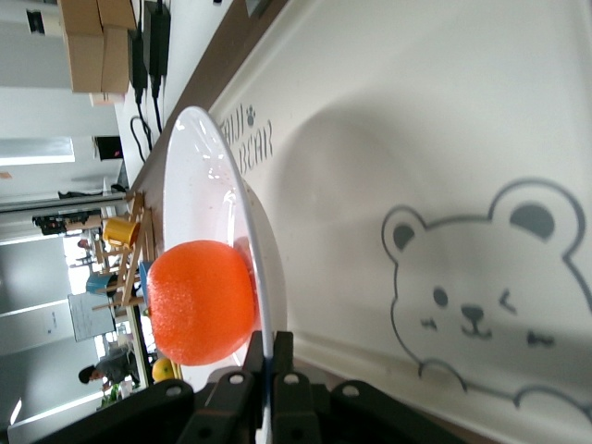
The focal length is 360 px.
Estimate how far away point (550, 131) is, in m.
0.14
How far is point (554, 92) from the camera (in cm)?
13.3
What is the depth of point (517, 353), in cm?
15.9
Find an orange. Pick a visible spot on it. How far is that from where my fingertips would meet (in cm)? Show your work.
Where the fingertips would meet: at (274, 353), depth ≈ 16.4 cm
Orange: at (200, 289), depth ≈ 18.4 cm
Ahead = object depth - fingertip depth = 18.4 - 16.4 = 2.0 cm
Right of the fingertips ≈ -4.0 cm
Down from the fingertips ≈ -2.6 cm
Total distance = √(ahead² + right² + down²) = √(2.0² + (-4.0)² + (-2.6)²) = 5.2 cm
